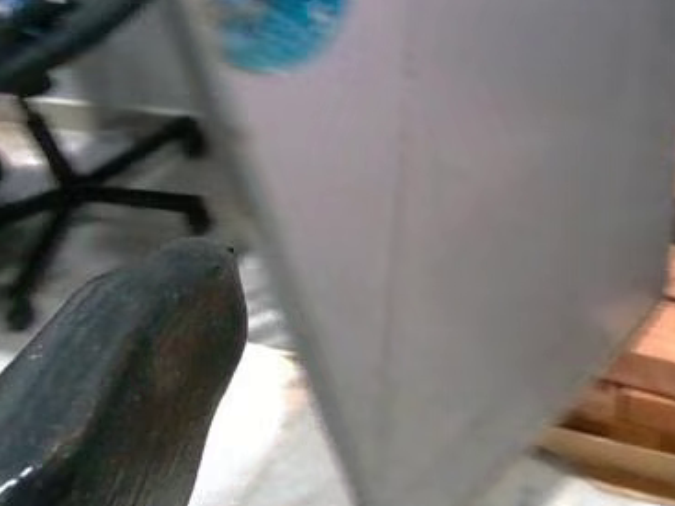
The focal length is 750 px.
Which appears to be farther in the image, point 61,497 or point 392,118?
point 392,118

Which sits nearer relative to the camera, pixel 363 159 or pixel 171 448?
pixel 171 448

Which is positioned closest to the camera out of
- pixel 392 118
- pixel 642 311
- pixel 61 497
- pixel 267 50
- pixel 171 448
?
pixel 61 497

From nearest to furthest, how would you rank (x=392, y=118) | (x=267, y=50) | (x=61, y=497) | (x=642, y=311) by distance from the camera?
(x=61, y=497) → (x=267, y=50) → (x=392, y=118) → (x=642, y=311)

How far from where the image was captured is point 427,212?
0.521 metres

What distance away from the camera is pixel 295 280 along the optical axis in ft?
1.533

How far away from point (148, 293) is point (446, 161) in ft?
1.473

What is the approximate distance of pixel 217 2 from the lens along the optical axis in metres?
0.371

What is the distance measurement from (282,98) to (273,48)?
0.090 ft

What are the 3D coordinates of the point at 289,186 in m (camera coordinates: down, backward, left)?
(-0.038, -0.438, 0.027)

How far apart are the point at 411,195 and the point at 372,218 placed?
3.5 cm

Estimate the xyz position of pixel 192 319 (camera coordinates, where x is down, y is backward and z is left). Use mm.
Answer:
(7, -86, 16)

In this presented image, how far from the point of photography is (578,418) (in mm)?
904

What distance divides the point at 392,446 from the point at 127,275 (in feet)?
1.802

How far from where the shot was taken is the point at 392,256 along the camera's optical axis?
0.515 m

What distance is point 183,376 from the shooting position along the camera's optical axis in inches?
3.34

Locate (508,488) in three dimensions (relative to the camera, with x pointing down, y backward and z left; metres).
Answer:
(0.290, -0.919, -0.210)

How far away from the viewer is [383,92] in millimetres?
455

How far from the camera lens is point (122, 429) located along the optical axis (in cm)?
7.1

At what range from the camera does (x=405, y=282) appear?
0.534m

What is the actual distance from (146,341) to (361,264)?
42.6 centimetres

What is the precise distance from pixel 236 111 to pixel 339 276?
5.47 inches

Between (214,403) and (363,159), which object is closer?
(214,403)
